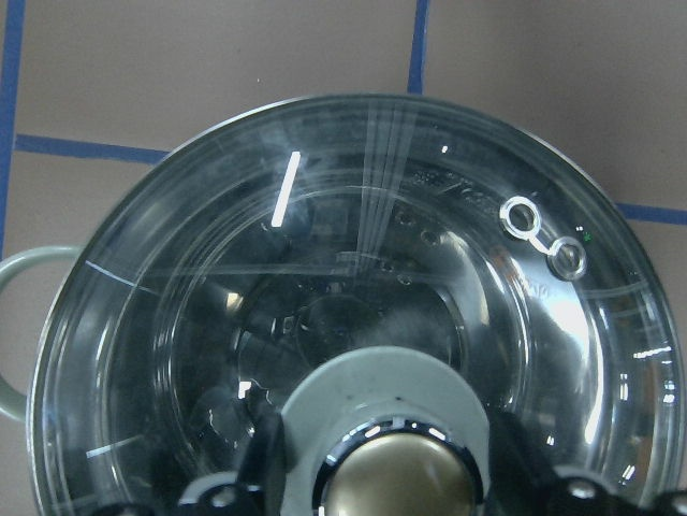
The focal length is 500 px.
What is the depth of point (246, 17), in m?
0.305
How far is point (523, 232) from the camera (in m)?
0.207
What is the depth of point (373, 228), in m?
0.259
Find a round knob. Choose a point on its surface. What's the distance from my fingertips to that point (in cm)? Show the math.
Where the fingertips would meet: at (384, 438), depth ≈ 16.0 cm
Round knob: at (397, 488), depth ≈ 12.5 cm
Ahead = object depth - fingertip depth = 12.5 - 16.0 = -3.5 cm
Right of the fingertips ≈ 0.1 cm
Down from the fingertips ≈ 0.0 cm
Distance = √(ahead² + right² + down²) = √((-3.5)² + 0.1² + 0.0²) = 3.5 cm
